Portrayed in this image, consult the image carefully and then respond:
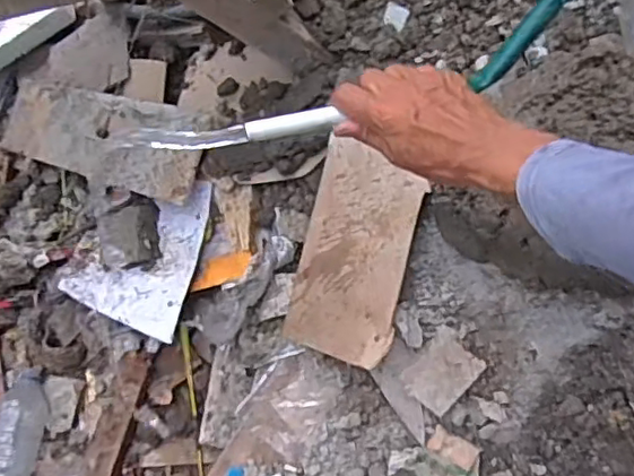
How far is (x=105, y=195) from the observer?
1.113 metres

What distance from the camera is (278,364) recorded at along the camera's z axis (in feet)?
3.071

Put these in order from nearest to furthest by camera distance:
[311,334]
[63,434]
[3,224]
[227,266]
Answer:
[311,334], [227,266], [63,434], [3,224]

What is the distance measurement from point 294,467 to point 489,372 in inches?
12.00

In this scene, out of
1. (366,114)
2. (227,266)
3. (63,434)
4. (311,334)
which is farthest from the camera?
(63,434)

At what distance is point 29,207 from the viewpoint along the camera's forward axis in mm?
1195

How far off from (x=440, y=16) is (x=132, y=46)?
50.5 cm

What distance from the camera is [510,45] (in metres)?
0.584

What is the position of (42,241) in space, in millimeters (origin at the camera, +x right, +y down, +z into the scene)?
(-490, 6, 1176)

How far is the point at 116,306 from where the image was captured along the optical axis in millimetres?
1021

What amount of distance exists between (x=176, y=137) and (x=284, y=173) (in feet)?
1.102

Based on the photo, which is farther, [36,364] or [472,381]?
[36,364]

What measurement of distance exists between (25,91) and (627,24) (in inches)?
40.71

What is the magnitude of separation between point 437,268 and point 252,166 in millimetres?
290

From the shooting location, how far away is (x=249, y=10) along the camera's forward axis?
782 mm

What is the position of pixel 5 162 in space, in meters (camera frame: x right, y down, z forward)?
(-0.594, -0.144, 1.249)

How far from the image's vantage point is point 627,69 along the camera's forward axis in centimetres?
70.7

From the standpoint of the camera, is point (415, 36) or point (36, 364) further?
point (36, 364)

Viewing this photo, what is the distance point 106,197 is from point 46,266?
17.0cm

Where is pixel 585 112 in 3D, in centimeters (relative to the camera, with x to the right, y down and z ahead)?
(28.9, -13.5, 72.0)

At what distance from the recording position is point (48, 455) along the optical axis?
108.3 cm

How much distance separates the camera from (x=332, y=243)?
869mm

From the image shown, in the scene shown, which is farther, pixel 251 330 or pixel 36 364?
pixel 36 364
